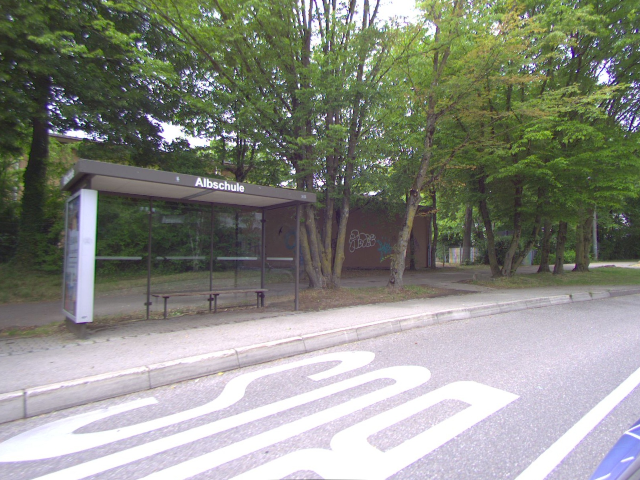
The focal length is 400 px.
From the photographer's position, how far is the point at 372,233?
893 inches

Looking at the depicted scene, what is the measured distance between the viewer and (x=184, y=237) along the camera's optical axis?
45.7 ft

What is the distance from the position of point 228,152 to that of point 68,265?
709 centimetres

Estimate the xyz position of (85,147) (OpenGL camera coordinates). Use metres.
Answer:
(-6.01, 2.27, -10.13)

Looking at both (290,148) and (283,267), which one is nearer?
(290,148)

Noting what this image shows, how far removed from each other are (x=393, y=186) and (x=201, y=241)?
795cm

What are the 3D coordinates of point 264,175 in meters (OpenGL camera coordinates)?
(-2.17, 2.43, -15.38)

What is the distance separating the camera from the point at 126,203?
46.8ft

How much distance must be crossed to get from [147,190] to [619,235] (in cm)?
5324

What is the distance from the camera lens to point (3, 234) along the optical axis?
1344 centimetres

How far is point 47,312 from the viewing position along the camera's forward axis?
26.2 feet

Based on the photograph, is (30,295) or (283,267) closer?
(30,295)

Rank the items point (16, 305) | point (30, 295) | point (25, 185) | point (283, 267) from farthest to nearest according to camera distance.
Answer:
point (283, 267) > point (25, 185) > point (30, 295) > point (16, 305)

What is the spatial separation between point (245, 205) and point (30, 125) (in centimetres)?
899

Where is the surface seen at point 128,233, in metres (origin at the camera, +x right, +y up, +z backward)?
(-5.93, 0.20, -12.27)

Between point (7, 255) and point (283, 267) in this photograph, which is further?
point (283, 267)

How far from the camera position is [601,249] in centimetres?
3559

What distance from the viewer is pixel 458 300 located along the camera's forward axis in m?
8.79

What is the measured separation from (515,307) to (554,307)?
0.94m

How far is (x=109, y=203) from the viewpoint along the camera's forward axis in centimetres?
1217

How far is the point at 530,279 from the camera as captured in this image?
50.1ft

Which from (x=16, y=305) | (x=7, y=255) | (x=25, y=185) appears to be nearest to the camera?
(x=16, y=305)

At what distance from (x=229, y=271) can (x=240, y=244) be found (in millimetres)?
1196
